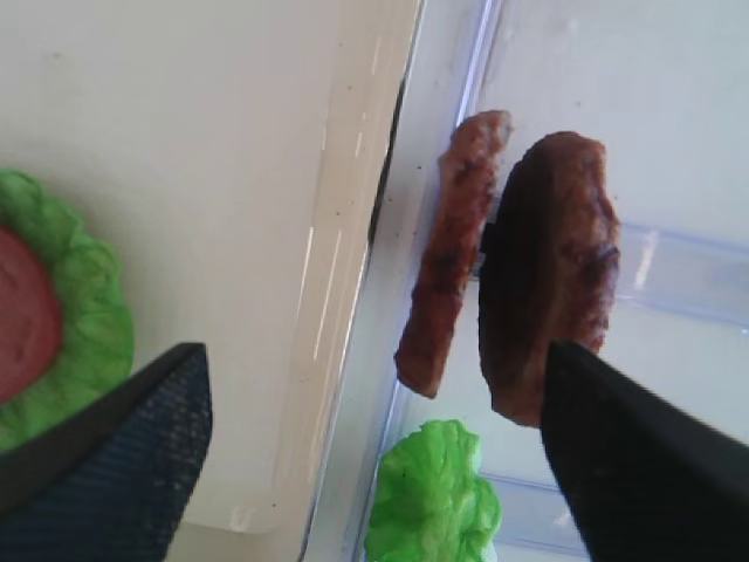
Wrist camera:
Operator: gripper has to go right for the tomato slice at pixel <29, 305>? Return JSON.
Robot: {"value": false}
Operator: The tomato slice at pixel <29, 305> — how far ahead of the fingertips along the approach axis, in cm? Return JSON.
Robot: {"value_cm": 8.7}
